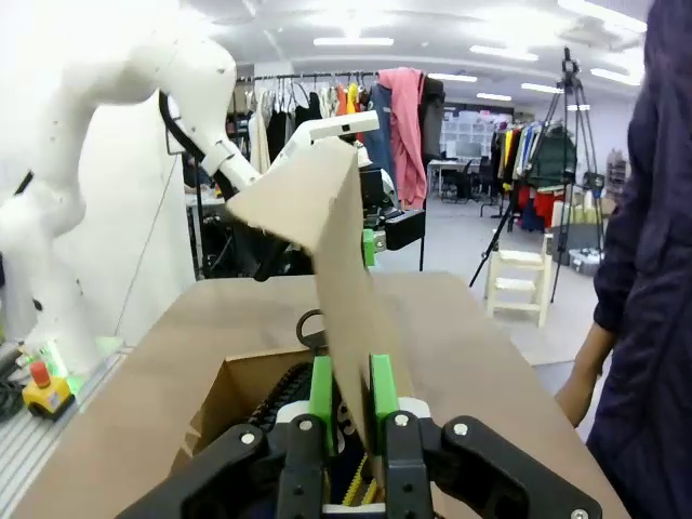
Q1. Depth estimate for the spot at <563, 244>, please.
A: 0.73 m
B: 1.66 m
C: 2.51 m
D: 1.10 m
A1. C

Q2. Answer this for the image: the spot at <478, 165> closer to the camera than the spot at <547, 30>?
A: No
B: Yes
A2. A

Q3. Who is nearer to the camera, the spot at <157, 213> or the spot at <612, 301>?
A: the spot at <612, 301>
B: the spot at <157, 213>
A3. A

